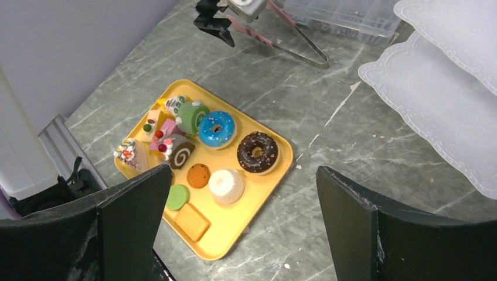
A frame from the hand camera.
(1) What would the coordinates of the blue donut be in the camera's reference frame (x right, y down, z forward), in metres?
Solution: (-0.061, -0.023, 0.449)
